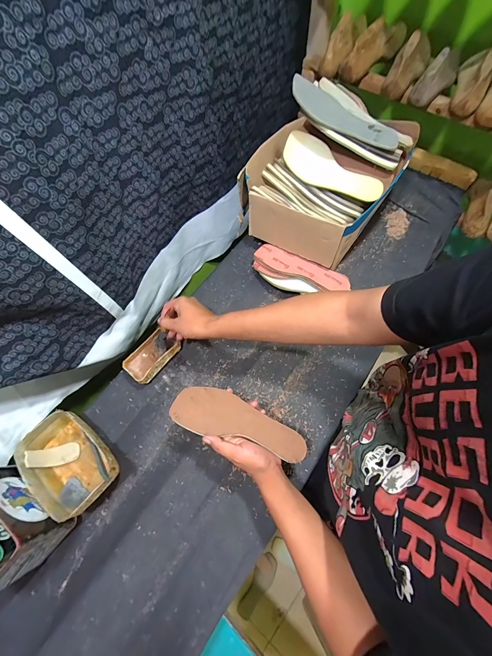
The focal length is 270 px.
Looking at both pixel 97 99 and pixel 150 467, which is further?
pixel 150 467

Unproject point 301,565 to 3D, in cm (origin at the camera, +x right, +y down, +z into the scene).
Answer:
(7.6, 32.0, 36.9)

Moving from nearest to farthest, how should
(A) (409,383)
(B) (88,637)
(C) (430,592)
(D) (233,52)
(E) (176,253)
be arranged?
1. (C) (430,592)
2. (A) (409,383)
3. (B) (88,637)
4. (D) (233,52)
5. (E) (176,253)

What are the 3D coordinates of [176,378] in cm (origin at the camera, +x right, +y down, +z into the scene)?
(-16.2, 11.7, 63.9)

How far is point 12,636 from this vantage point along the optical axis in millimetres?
468

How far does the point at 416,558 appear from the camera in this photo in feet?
0.69

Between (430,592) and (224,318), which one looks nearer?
(430,592)

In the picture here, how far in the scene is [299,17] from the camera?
0.74 m

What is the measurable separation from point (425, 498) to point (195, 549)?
1.510ft

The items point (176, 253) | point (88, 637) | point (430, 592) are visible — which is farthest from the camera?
point (176, 253)

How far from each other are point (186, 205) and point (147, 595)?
2.943 ft

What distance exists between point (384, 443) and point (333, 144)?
0.60 m

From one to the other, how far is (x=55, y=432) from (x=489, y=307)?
732mm

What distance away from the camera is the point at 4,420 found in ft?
2.17

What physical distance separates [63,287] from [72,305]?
0.05 metres

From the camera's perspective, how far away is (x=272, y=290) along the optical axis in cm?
74.0

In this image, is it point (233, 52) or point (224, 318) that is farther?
point (233, 52)

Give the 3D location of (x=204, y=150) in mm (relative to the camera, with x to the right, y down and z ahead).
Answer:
(-110, -472, 726)

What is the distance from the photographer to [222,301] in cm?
70.3

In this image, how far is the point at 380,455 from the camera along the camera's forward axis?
12.37 inches

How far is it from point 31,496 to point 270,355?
51.9 centimetres

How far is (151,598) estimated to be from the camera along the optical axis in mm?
483

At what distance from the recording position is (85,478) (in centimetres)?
54.8
